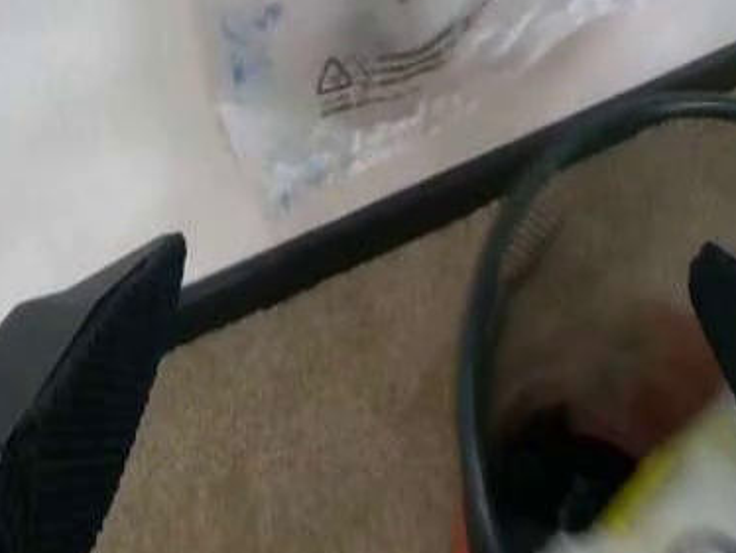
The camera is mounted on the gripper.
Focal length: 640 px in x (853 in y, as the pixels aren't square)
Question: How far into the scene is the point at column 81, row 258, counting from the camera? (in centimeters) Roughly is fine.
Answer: I'd estimate 45 centimeters.

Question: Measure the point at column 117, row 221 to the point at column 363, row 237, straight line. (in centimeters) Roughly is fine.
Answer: Best guess: 21 centimeters.

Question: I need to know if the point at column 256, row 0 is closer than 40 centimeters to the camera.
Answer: yep

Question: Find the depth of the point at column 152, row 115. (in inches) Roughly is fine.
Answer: Somewhere near 15 inches.

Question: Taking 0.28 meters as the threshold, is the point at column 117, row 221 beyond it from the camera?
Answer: yep

